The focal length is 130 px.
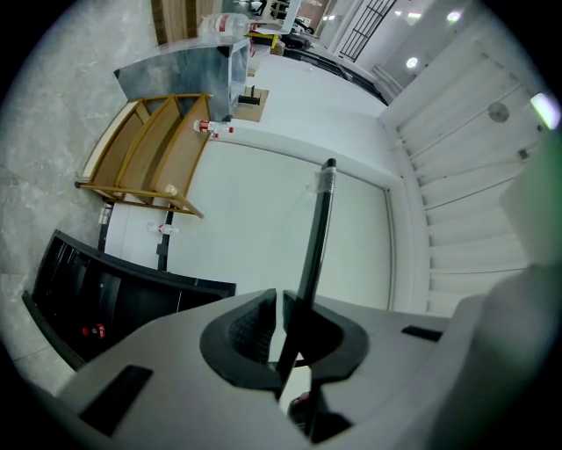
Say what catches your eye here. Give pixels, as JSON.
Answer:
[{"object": "black bar", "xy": [318, 229]}]

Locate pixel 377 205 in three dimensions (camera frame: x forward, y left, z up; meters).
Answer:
(1.296, -1.079, 0.212)

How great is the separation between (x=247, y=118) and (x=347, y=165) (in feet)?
3.272

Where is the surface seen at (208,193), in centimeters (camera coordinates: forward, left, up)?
(87.4, 52.2, 21.8)

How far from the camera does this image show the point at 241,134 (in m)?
0.922

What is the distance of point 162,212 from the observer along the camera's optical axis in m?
0.797

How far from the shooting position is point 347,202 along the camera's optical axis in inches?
46.29

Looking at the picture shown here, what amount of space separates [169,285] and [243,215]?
0.668m

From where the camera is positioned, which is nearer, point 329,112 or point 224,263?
point 224,263

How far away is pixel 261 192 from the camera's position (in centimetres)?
97.6

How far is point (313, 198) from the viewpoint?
1.083 m

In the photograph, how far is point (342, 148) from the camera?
1.058m

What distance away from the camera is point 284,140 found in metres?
0.967

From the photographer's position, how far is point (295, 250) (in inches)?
37.53

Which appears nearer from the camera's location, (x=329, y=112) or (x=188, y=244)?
(x=188, y=244)

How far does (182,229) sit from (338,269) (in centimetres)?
121.7

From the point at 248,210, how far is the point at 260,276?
0.466 metres

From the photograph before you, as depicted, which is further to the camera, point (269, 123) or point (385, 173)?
point (385, 173)
